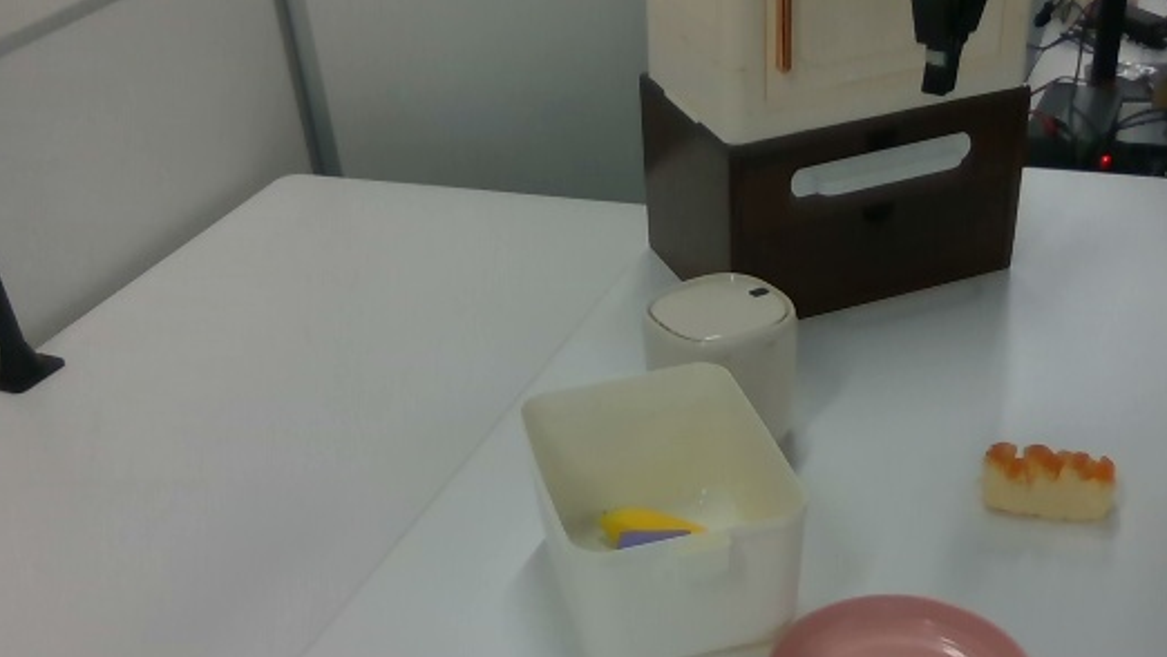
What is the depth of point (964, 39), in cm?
112.7
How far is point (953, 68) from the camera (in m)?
1.14
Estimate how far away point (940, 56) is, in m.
1.12
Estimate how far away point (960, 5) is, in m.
1.09
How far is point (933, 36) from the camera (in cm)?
109.6
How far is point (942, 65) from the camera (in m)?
1.12
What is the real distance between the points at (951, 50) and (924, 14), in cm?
4.7
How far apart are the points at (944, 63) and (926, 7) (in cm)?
6.7
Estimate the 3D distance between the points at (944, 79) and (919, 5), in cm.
8.1
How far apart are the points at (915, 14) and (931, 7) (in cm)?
1.7
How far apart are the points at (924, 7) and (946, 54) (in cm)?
6.3
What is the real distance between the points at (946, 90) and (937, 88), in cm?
1.0
